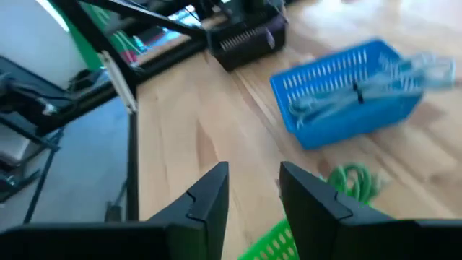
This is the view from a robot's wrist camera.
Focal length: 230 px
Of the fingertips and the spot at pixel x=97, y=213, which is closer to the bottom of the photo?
the spot at pixel x=97, y=213

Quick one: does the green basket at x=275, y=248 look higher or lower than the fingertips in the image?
lower

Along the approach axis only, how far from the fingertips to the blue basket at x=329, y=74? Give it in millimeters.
247 mm

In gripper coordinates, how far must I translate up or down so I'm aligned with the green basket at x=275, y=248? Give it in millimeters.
down by 113 mm

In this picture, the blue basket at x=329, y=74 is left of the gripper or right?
right

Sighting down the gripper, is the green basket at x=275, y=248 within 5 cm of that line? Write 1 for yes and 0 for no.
0

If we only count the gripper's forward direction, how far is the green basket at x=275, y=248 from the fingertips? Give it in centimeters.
6.0 cm

